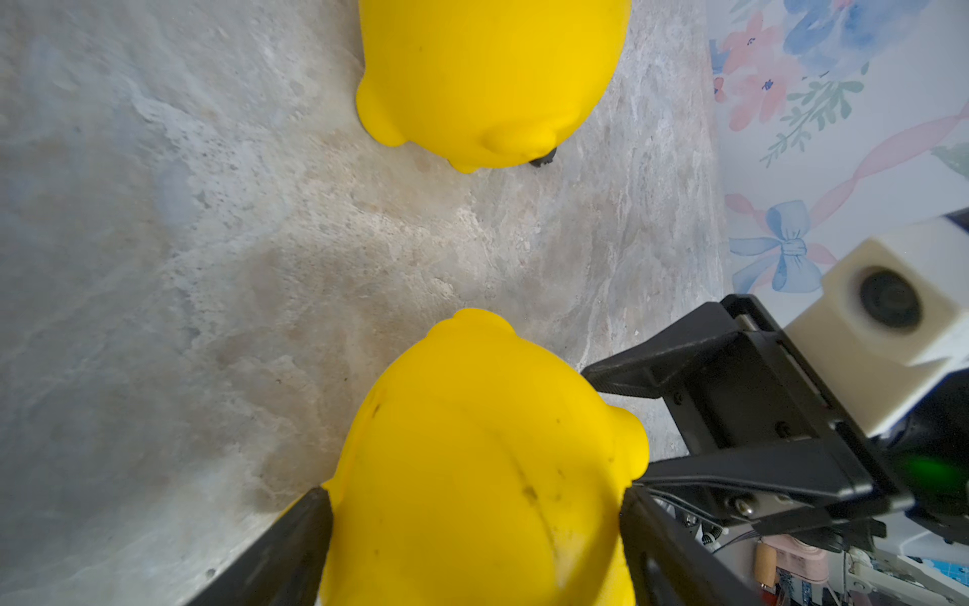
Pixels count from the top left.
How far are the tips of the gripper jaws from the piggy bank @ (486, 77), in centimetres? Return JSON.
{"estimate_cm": 11.8}

